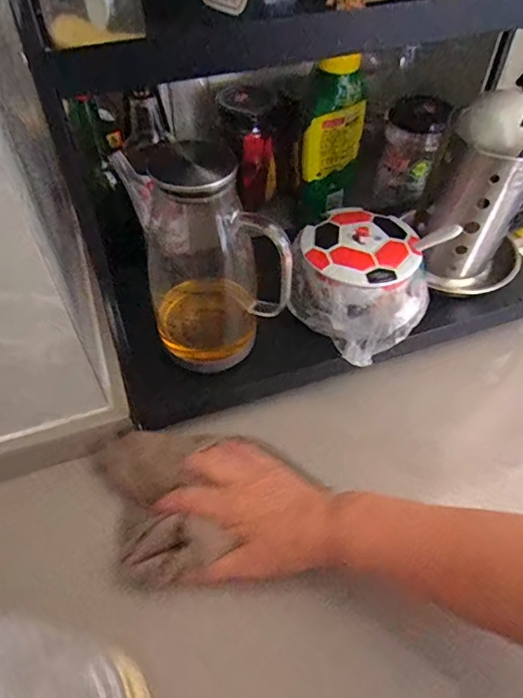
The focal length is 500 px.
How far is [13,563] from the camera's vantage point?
47.5 cm

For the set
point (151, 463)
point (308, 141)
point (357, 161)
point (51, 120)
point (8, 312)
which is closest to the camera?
point (51, 120)

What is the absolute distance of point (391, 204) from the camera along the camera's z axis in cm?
74.9

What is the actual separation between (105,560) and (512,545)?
361mm

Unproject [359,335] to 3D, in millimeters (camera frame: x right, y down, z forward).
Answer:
(99, -14, 502)

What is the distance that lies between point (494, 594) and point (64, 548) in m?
0.38

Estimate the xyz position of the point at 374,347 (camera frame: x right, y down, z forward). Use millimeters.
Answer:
(113, -2, 499)

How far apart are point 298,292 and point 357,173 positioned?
0.32 meters

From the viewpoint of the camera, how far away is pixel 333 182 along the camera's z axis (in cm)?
71.7

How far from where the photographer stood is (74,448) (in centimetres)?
48.2

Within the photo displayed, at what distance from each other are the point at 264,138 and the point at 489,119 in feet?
1.01

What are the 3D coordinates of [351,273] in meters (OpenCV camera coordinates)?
(0.088, -0.073, 0.484)

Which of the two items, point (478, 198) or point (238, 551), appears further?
point (478, 198)

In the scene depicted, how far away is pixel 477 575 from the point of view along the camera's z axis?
0.34 m

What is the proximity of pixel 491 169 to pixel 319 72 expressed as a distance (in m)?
0.26

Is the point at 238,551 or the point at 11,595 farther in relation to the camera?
the point at 11,595

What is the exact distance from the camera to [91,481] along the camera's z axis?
1.603ft

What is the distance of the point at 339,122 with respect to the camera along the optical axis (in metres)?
0.63

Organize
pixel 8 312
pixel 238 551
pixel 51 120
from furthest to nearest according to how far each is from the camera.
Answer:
pixel 238 551 → pixel 8 312 → pixel 51 120

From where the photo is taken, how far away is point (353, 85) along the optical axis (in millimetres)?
606

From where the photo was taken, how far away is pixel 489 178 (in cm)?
47.4

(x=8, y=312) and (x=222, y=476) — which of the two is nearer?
(x=8, y=312)

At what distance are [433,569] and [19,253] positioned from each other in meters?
0.36
